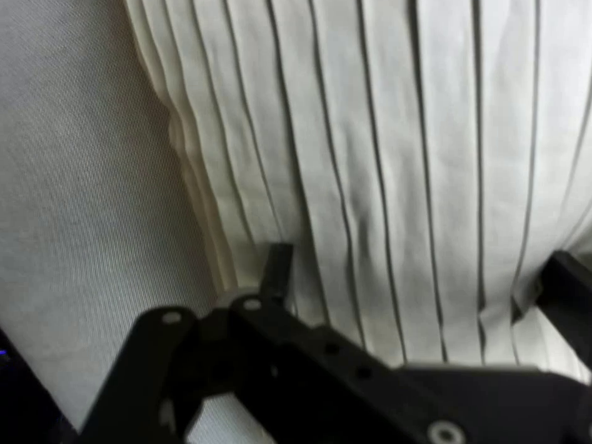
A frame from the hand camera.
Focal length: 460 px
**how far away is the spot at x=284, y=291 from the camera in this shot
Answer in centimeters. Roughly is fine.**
In camera coordinates, the spot at x=284, y=291 has a depth of 13 centimeters.

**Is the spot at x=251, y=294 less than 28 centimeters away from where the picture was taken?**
yes

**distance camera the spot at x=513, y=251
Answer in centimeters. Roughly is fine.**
The spot at x=513, y=251 appears at a camera distance of 15 centimeters.

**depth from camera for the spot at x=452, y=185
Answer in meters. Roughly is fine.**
From where the picture was taken, the spot at x=452, y=185 is about 0.14 meters away.

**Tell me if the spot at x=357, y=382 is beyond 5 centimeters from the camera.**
yes

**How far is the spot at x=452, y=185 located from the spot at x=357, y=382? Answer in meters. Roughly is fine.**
The straight-line distance between the spot at x=452, y=185 and the spot at x=357, y=382 is 0.08 meters.

